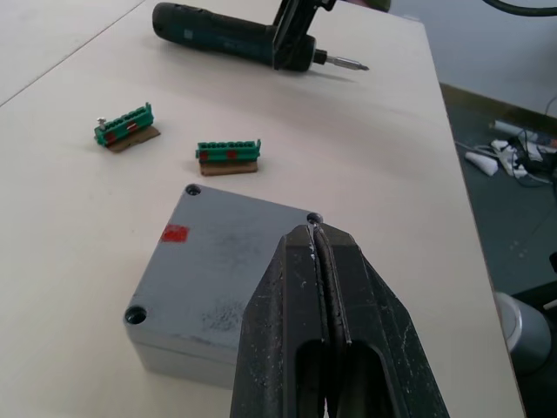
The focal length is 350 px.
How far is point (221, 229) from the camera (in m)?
0.152
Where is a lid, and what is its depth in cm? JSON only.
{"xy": [231, 262], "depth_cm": 14.2}
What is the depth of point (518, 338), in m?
0.301
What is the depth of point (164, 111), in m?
0.283
